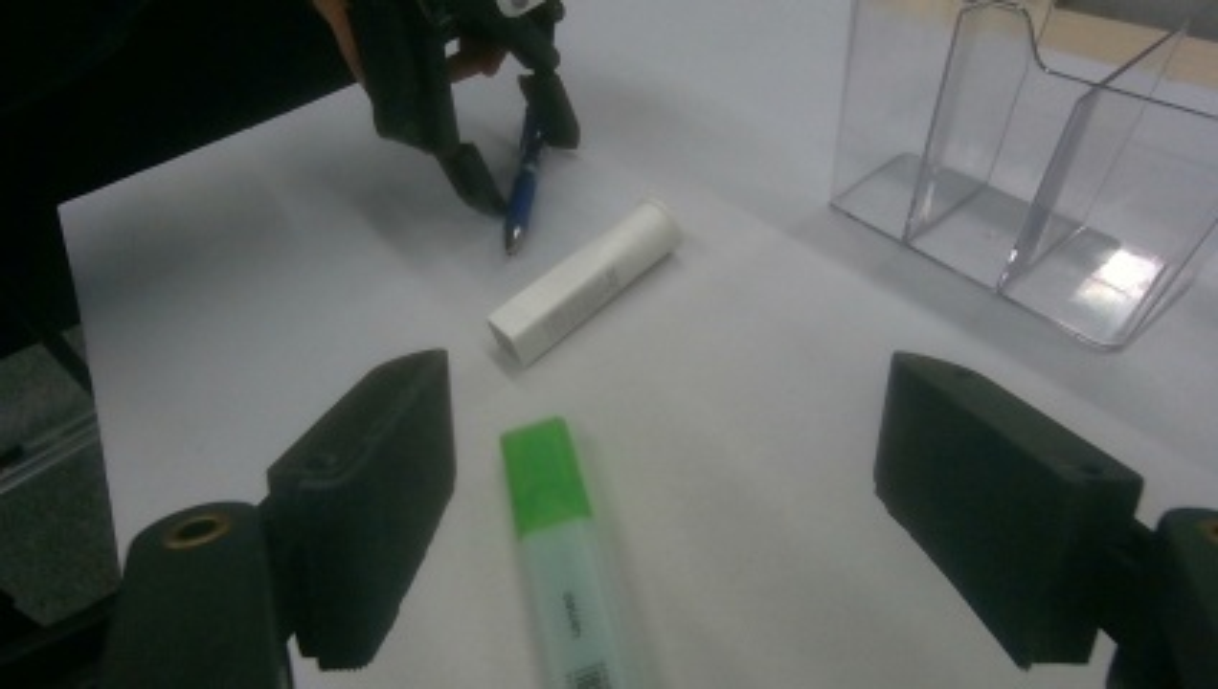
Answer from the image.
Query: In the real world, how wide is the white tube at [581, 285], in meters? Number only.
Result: 0.025
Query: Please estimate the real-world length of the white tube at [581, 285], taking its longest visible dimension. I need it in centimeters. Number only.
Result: 9.1
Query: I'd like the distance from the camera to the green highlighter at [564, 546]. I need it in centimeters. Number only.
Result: 18.3
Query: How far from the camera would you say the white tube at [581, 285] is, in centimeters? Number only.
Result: 25.0
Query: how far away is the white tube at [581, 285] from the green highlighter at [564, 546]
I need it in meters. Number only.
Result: 0.106
